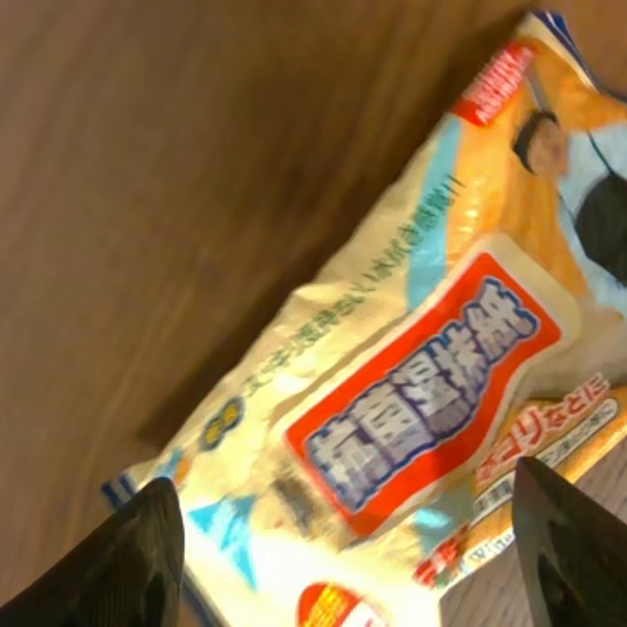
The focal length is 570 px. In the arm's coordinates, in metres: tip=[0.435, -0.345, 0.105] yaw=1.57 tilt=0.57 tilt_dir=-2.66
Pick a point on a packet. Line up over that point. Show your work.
Packet: at (566, 258)
Going straight down, the gripper lands at: (396, 454)
Error right in the picture ≈ 0.044 m
Error up in the picture ≈ 0.051 m
Picture right, in the arm's axes = (cos(yaw), sin(yaw)) = (cos(1.57), sin(1.57)) = (0.001, 1.000)
Picture up, in the arm's axes = (-sin(yaw), cos(yaw)) = (-1.000, 0.001)
Move = error right * picture right + error up * picture up = 0.044 * (0.001, 1.000) + 0.051 * (-1.000, 0.001) = (-0.051, 0.044) m
New position = tip + move = (0.435, -0.345) + (-0.051, 0.044) = (0.384, -0.301) m
Distance to move = sqrt((-0.051)^2 + 0.044^2) = 0.067 m
Lined up already (within 0.02 m)? 0.067 >= 0.02, so no
